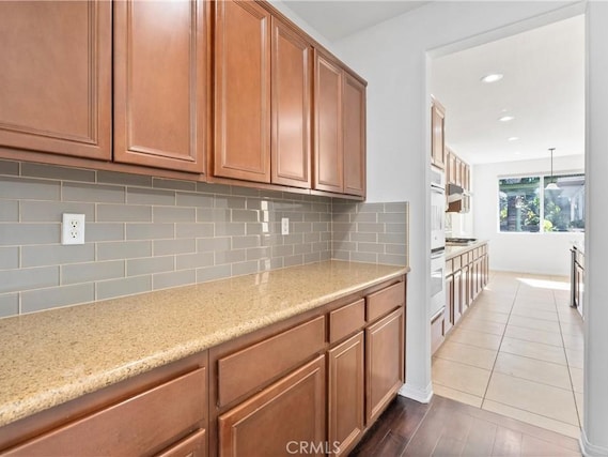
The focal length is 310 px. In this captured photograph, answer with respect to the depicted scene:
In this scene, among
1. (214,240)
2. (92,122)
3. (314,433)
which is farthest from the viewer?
(214,240)

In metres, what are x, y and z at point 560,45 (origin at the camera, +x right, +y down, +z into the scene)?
(2.05, -1.47, 2.59)

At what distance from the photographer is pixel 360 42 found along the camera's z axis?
237 cm

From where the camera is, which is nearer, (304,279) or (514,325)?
(304,279)

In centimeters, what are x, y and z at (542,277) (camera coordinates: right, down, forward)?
(493, 102, 667)

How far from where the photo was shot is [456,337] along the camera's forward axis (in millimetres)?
3289

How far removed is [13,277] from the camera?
973 mm

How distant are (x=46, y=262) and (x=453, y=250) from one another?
3361 mm

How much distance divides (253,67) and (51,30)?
2.58 ft

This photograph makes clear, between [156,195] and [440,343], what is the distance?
2656 mm

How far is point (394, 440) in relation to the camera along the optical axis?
1775mm

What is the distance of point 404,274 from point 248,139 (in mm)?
1383

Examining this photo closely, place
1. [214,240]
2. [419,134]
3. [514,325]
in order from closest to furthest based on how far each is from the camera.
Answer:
[214,240]
[419,134]
[514,325]

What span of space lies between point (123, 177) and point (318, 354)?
3.64 ft

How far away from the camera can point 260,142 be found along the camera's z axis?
148 cm

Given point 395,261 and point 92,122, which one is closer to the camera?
point 92,122

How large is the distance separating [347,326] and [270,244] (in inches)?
28.5

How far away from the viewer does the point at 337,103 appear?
80.1 inches

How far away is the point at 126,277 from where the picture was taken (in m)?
1.26

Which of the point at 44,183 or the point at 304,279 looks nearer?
the point at 44,183

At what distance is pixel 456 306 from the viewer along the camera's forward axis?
3.38 meters

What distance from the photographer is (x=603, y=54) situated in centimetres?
155

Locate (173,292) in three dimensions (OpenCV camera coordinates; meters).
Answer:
(-0.58, 0.28, 1.35)
